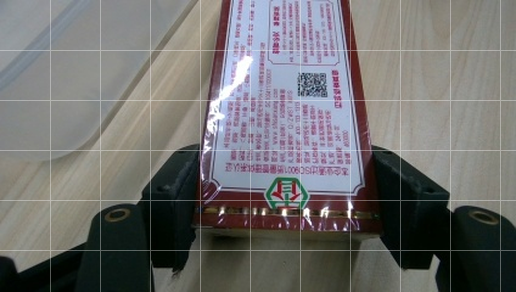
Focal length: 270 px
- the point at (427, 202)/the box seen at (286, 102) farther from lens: the box seen at (286, 102)
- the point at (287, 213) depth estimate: 7.3 cm
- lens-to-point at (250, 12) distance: 10.5 cm
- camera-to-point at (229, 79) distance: 9.2 cm
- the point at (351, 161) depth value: 8.0 cm
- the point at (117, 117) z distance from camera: 12.4 cm
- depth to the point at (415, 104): 12.7 cm
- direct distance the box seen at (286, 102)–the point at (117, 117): 8.4 cm
